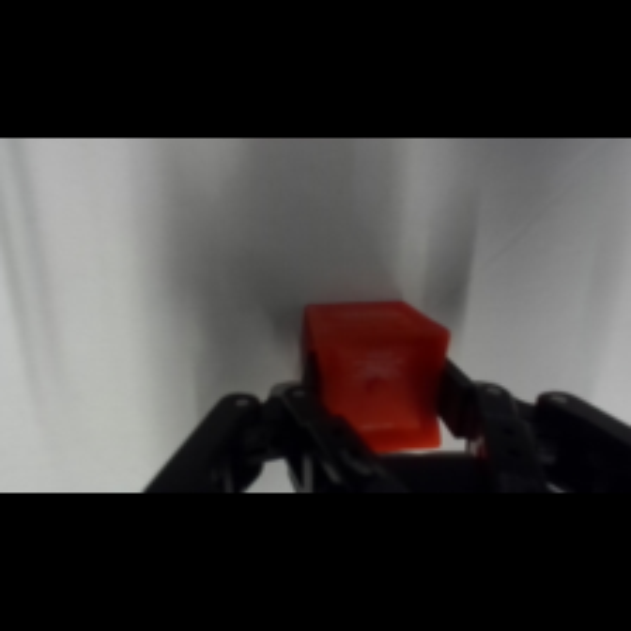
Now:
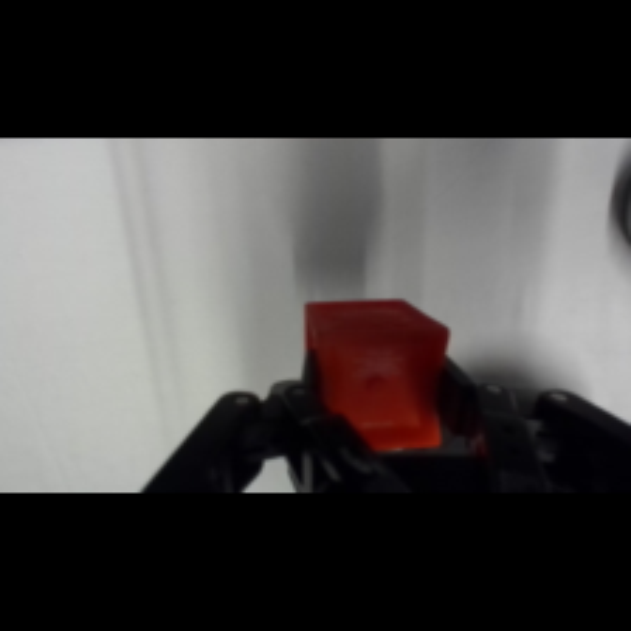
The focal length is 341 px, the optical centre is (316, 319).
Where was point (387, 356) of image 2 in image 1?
moved
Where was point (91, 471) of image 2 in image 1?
out of view
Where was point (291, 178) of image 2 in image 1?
[274, 218]
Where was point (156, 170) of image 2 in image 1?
[39, 187]
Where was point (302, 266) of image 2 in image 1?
[285, 351]
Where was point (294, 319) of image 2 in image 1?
hidden
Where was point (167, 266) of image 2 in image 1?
[60, 344]
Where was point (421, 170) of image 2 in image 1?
[474, 220]
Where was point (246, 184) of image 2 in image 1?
[199, 222]
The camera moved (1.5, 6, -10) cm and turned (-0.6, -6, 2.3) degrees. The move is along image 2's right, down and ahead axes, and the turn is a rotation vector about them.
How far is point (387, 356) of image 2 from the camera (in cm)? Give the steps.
Same point in image 1: it moved, so can't triangulate
Depth ≈ 13.3 cm
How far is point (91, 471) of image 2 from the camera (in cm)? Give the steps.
Same point in image 1: out of view, so can't triangulate
Depth ≈ 33.5 cm
